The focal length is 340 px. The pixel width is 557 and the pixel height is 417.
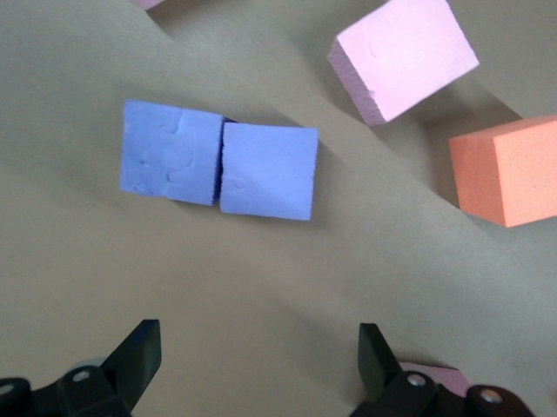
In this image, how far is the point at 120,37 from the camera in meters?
0.258

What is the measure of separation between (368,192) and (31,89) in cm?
28.4

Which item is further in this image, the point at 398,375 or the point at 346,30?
the point at 346,30

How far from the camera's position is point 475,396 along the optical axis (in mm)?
96

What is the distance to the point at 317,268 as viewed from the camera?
29.1cm

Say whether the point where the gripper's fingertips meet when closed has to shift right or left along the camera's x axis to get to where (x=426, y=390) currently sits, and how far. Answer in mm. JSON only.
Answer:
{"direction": "right", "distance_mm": 53}

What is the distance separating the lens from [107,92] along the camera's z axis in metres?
0.267

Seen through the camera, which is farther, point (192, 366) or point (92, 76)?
point (192, 366)

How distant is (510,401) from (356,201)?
0.195m

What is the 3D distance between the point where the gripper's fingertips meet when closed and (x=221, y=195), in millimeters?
97

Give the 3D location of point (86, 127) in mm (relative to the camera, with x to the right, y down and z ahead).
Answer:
(-159, -69, 273)

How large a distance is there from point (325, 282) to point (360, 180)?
0.307ft

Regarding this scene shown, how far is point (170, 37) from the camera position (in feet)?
0.844

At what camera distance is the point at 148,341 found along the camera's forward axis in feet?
0.446

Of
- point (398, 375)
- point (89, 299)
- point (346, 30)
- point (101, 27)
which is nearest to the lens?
point (398, 375)

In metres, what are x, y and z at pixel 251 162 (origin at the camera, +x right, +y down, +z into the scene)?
(-0.019, -0.032, 0.215)

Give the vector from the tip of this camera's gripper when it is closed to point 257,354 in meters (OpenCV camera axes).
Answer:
(-0.012, 0.070, 0.146)

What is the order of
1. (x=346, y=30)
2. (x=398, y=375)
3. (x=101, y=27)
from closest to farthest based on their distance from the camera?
(x=398, y=375) < (x=346, y=30) < (x=101, y=27)

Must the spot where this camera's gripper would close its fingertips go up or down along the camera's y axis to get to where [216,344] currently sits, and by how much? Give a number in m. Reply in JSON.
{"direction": "down", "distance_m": 0.060}

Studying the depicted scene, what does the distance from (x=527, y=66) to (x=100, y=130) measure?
0.337 meters

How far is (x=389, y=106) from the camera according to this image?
0.205 meters

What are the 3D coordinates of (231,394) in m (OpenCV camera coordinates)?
(-0.047, 0.175, 0.320)

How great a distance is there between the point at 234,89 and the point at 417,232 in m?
0.189

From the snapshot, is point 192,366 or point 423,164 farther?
point 192,366

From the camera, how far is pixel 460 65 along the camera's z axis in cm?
19.9

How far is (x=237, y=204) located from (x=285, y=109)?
94 mm

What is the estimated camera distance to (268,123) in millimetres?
268
